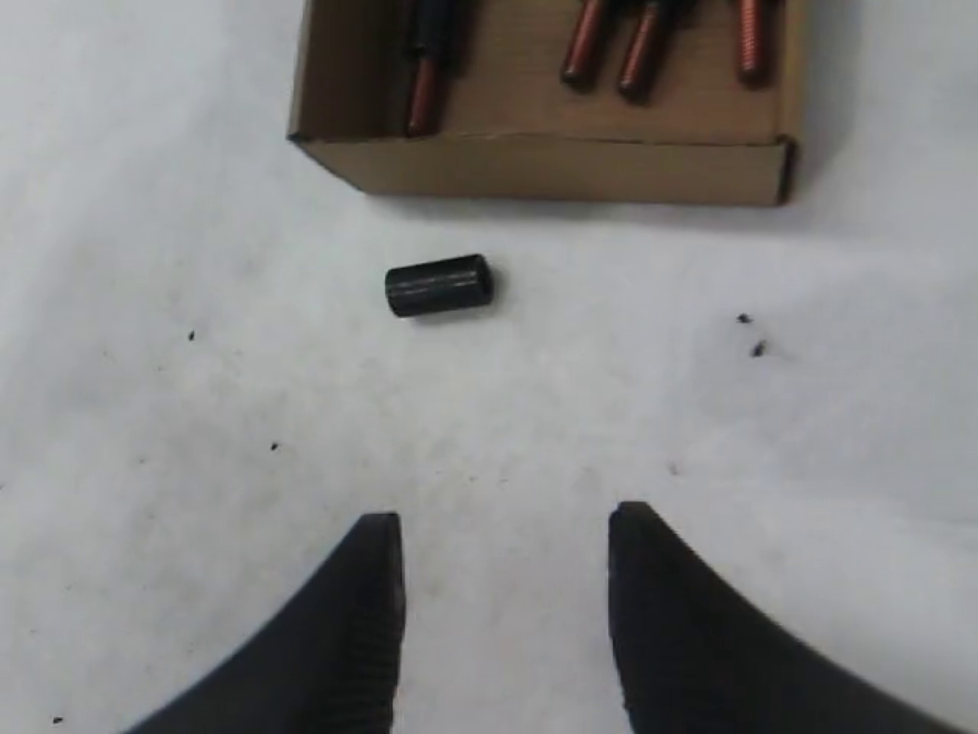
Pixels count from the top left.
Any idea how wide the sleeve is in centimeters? 1.7 centimeters.
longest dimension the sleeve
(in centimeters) 3.6 centimeters.
